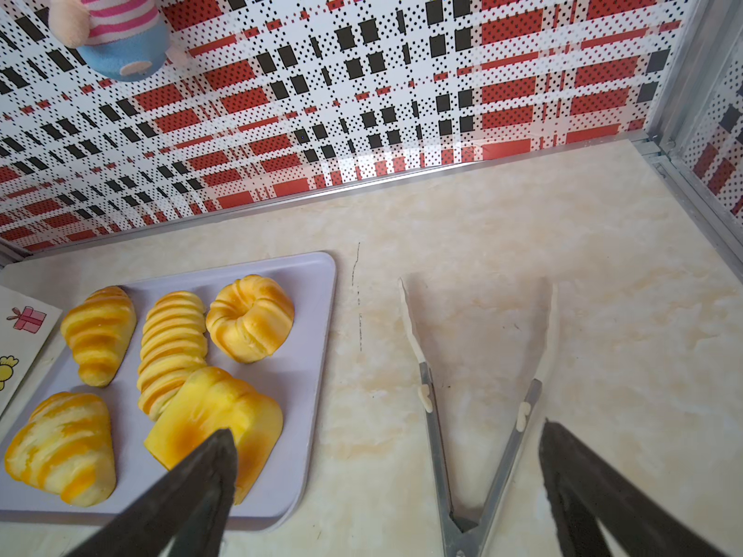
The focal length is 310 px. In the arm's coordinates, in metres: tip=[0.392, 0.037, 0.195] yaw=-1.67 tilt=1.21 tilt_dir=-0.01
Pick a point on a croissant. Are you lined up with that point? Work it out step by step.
Croissant: at (61, 457)
Where the gripper would land if it went straight down: (445, 523)
Gap right in the image ≈ -0.352 m
Gap up in the image ≈ 0.048 m
Image right, in the arm's axes = (cos(yaw), sin(yaw)) = (cos(-1.67), sin(-1.67)) = (-0.099, -0.995)
Image up, in the arm's axes = (-sin(yaw), cos(yaw)) = (0.995, -0.099)
Move = gap right × image right + gap up × image up = -0.352 × (-0.099, -0.995) + 0.048 × (0.995, -0.099) = (0.083, 0.345) m
New position = tip + move = (0.392, 0.037) + (0.083, 0.345) = (0.475, 0.382) m
Length of the move = √(0.083² + 0.345²) = 0.355 m
Lined up (within 0.02 m)? 0.355 ≥ 0.02, so no
